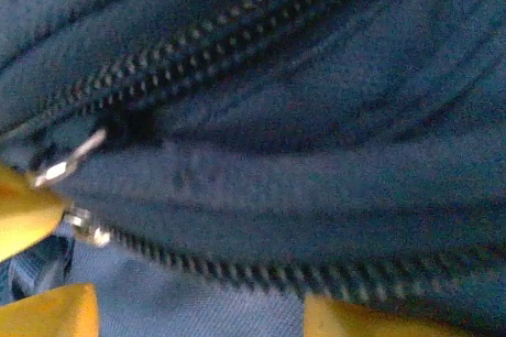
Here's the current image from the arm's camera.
Distance from the claw tips to the bag @ [282, 89] is estimated at five centimetres.
